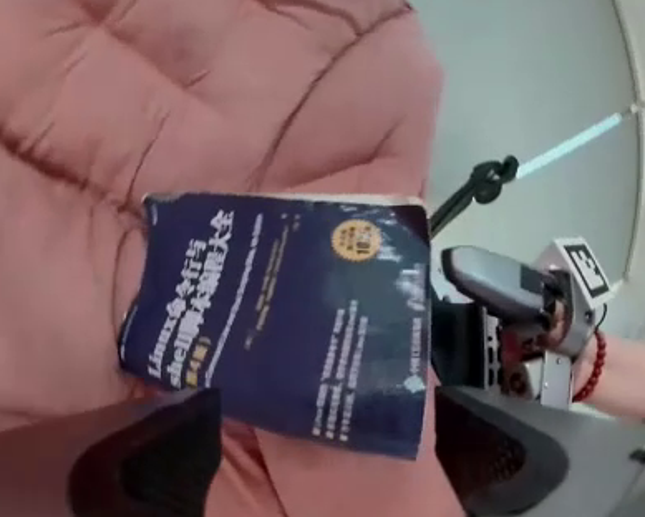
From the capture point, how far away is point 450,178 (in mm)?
1207

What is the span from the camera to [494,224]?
1338 millimetres

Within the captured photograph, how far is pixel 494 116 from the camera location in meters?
1.008

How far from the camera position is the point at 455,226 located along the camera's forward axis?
1.355 metres

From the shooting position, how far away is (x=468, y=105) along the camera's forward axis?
993mm

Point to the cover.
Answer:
[281, 320]

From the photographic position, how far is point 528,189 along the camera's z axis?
1.203 m

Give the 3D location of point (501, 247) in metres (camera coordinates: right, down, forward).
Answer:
(1.173, -0.083, 1.431)

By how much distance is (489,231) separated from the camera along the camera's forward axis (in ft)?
4.485

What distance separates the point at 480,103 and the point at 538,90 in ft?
1.197

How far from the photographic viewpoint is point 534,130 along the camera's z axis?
101.3cm

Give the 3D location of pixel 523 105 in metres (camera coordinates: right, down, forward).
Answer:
(1.004, -0.798, 0.954)
